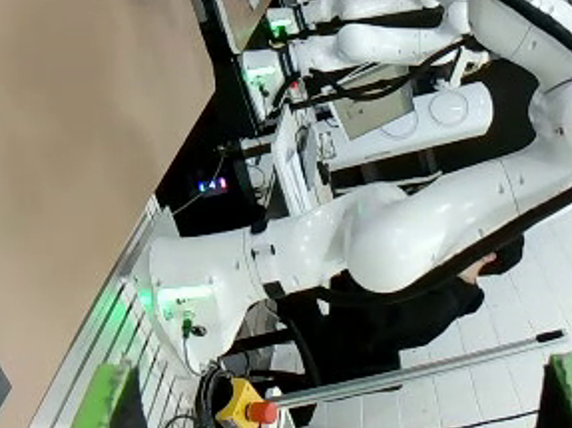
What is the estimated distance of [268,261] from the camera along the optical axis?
1.034 metres

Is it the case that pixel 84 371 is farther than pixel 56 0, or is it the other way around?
pixel 84 371

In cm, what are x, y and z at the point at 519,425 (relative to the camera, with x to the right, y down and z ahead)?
(111.8, 104.4, 329.9)

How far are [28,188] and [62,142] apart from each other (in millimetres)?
83

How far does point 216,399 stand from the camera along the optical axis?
3.745ft

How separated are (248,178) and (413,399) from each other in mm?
1656

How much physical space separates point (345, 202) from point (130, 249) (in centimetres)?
31.7

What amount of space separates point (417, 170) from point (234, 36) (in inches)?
137.22

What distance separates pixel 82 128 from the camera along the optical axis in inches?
23.69

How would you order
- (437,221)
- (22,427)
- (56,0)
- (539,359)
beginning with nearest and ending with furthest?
1. (22,427)
2. (56,0)
3. (437,221)
4. (539,359)

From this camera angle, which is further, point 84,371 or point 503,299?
point 503,299

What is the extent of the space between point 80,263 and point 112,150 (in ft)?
0.491

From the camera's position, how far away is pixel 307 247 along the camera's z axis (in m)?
1.032

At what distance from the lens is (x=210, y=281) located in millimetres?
1026

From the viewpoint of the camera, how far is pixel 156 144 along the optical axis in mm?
786

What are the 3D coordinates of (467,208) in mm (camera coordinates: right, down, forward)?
(240, -7, 939)

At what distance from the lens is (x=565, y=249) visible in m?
4.424

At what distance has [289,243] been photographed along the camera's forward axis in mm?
1036

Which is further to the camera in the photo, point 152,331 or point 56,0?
point 152,331

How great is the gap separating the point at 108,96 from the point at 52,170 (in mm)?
160

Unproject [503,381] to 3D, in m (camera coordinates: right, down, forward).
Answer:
(1.130, 0.894, 3.624)

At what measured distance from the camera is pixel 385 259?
0.953 metres

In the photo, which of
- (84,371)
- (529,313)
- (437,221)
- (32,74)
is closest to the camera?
(32,74)
